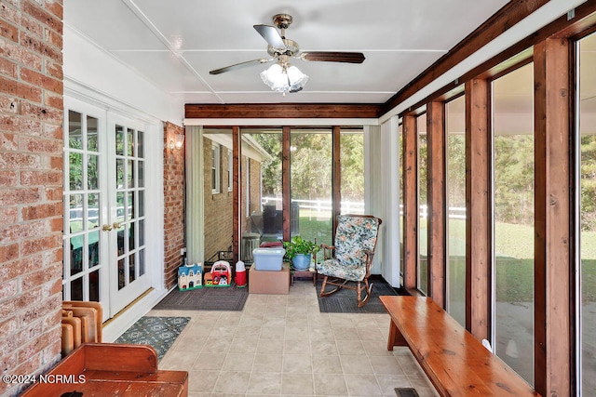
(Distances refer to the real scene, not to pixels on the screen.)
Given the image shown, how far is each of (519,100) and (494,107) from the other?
21 cm

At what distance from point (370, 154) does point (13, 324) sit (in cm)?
423

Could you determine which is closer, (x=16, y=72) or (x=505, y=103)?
(x=16, y=72)

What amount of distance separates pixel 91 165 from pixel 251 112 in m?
2.32

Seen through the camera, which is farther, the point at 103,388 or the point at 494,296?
the point at 494,296

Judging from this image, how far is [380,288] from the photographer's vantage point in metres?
4.16

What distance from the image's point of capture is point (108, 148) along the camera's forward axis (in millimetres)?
3031

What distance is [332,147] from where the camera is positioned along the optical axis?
473cm

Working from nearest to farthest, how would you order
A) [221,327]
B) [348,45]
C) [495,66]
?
[495,66] < [348,45] < [221,327]

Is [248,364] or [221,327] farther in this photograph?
[221,327]

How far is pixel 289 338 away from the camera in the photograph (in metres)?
2.84

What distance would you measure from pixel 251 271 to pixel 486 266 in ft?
8.82

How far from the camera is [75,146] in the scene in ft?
8.53

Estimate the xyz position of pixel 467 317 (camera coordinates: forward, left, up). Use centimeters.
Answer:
(249, -136, -95)

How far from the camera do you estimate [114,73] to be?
287cm

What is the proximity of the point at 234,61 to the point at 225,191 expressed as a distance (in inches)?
92.8

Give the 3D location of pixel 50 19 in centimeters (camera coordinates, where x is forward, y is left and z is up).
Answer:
(134, 106, 77)

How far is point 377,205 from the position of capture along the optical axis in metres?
4.58

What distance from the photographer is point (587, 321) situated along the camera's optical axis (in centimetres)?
166

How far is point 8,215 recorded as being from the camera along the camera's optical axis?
115 cm

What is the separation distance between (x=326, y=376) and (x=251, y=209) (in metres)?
2.93

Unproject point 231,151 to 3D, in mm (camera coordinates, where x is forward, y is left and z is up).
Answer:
(4824, 1033, 737)

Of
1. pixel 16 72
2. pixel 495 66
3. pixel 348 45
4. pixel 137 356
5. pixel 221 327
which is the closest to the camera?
pixel 16 72
